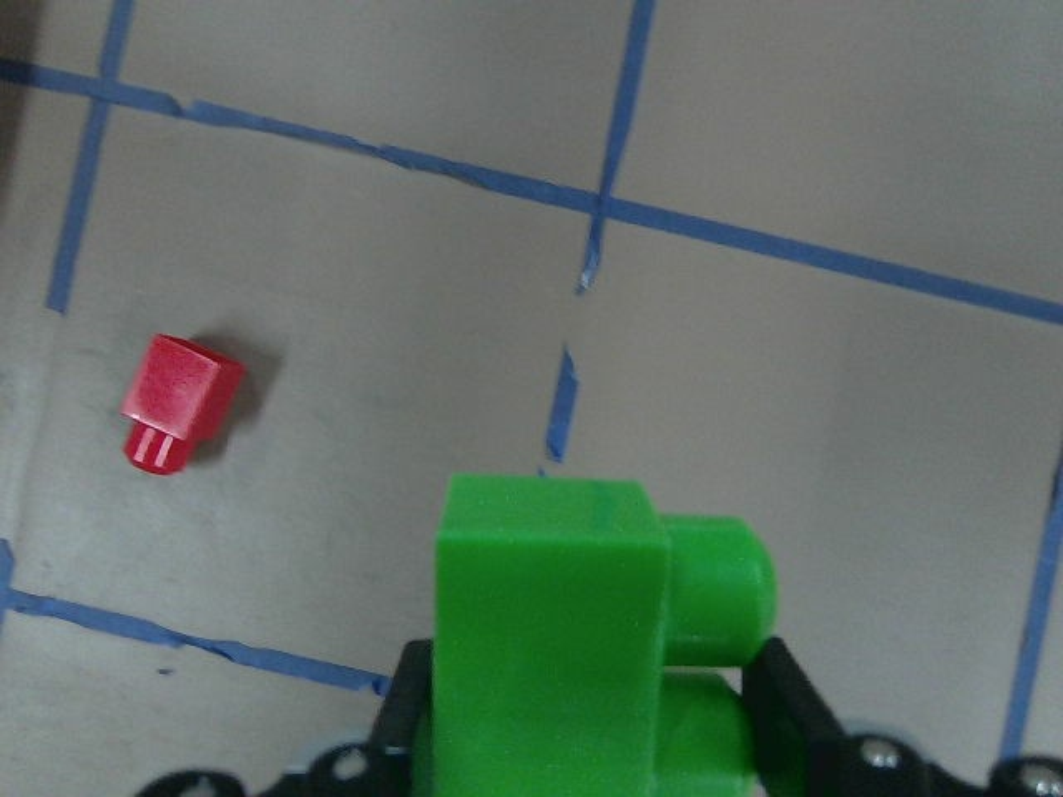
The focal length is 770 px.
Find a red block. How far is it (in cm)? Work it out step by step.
Position in the image: (186, 382)
Edges: (146, 469), (202, 346)
Span in the image = √((202 − 146)² + (469 − 346)²) = 135 px
Real span ≈ 5.8 cm
Depth = focal length × real span / span in the image = 770 × 5.8 / 135 = 33.1 cm
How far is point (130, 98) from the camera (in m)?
0.355
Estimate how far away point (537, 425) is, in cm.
35.9
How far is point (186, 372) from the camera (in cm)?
32.5
